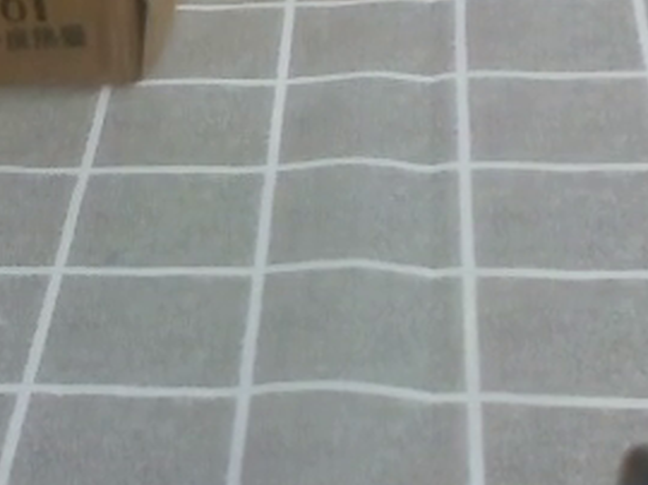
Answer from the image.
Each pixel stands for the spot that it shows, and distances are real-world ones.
The direct distance between the point at (34, 409) and the point at (181, 1) works out to 168 mm.
The direct distance between the point at (546, 121) and the point at (82, 471) works out to 158 mm.
The direct distance between the point at (438, 445) and the point at (73, 414) works out to 77 mm.
The camera sees the point at (438, 445) at a depth of 297 mm.
In this image, the depth of the point at (546, 121) is roughly 380 mm.
Seen from the camera, of the point at (181, 1) and the point at (34, 409) the further one is the point at (181, 1).
From the lens, the point at (452, 310) is about 327 mm away.
The point at (73, 414) has a depth from the camera of 305 mm.
